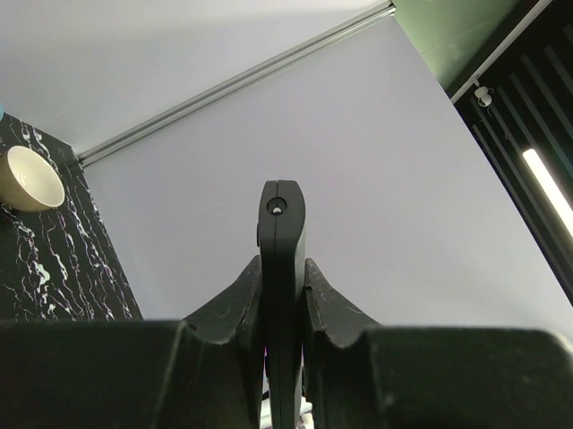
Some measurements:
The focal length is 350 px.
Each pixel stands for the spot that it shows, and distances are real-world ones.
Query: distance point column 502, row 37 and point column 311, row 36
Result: Roughly 1.74 m in a straight line.
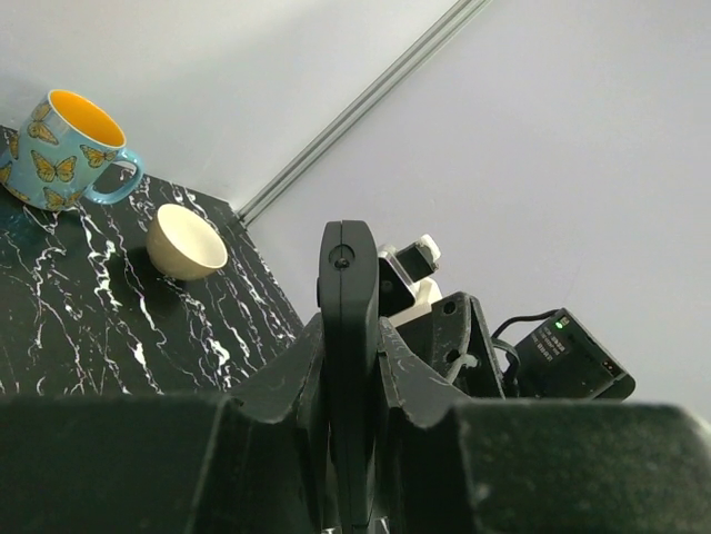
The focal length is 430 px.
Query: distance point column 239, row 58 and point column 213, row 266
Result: Roughly 0.33 m in a straight line.
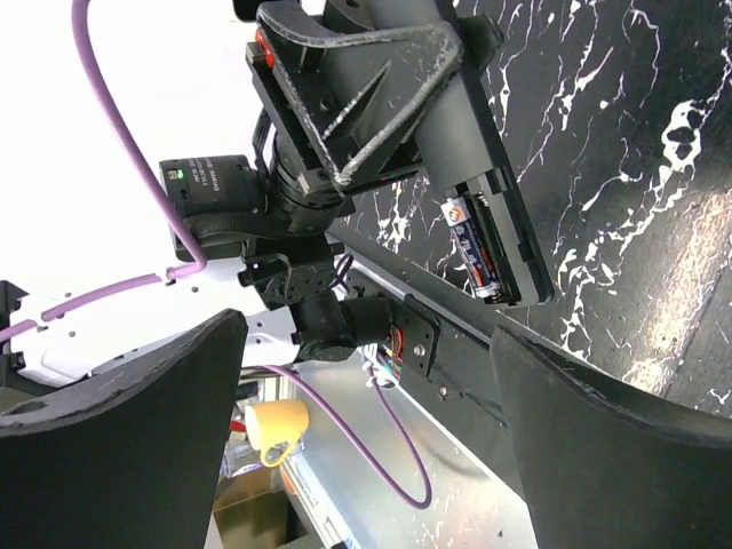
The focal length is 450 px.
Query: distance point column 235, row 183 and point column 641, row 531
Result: Roughly 0.26 m in a straight line.
